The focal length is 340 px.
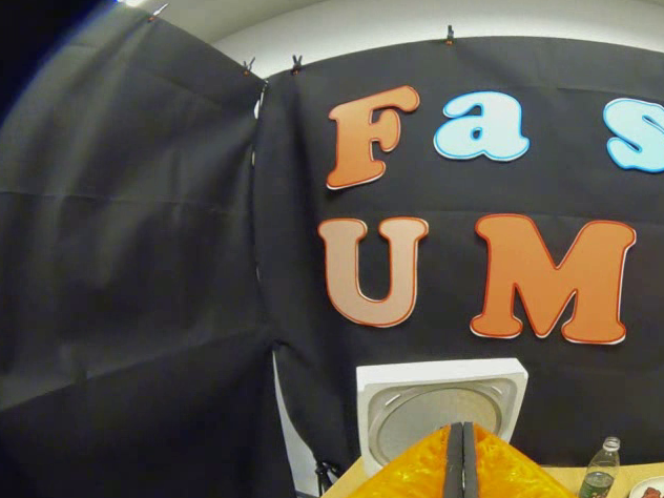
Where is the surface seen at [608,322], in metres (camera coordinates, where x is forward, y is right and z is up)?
(0.503, 0.564, -0.165)

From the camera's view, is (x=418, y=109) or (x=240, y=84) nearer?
(x=418, y=109)

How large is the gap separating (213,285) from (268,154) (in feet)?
1.54

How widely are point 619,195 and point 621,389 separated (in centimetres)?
50.9

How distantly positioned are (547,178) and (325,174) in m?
0.57

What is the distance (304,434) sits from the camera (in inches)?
39.77

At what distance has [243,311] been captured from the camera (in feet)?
3.13

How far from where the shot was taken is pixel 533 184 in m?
0.62

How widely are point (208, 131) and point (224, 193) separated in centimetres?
22.0

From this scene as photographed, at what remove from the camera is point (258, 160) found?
1.04m

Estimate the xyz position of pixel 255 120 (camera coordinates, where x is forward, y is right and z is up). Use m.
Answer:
(1.094, -0.304, 0.502)

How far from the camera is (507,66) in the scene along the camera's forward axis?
68.0 centimetres

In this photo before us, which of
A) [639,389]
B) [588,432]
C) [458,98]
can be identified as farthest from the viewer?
[458,98]

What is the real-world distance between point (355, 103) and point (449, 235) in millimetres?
512

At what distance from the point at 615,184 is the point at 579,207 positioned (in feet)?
0.36

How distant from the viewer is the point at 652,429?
39.1cm

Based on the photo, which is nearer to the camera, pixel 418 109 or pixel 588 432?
pixel 588 432

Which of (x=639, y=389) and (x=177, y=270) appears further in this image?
(x=177, y=270)

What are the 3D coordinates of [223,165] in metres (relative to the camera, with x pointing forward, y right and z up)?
(0.954, -0.344, 0.281)

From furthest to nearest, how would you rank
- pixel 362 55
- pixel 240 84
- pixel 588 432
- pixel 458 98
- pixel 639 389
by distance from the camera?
pixel 240 84 > pixel 362 55 > pixel 458 98 > pixel 588 432 > pixel 639 389

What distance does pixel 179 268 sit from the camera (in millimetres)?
780

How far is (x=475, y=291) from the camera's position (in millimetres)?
672

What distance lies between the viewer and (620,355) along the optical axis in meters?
0.48
